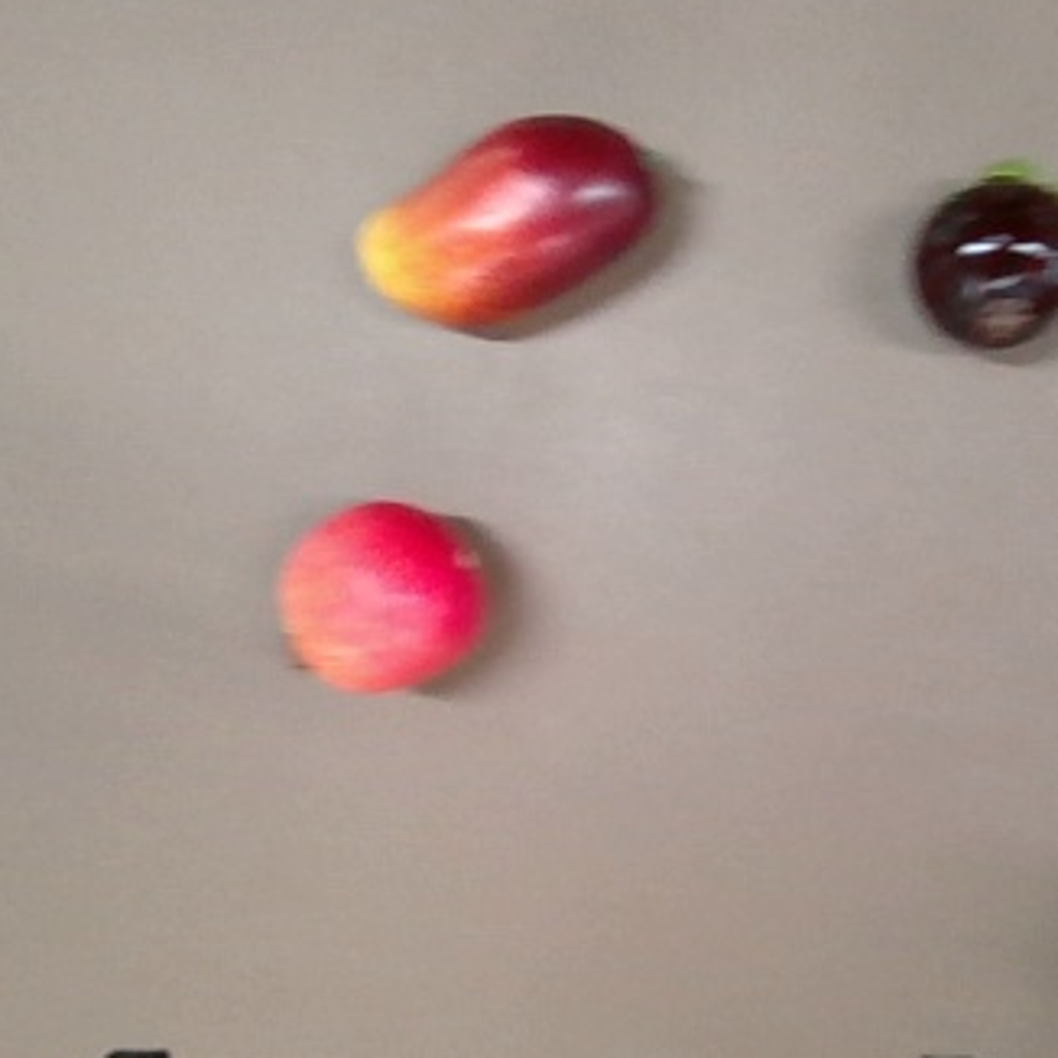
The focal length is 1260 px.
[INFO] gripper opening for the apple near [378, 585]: 0.080m
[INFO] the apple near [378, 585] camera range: 0.481m
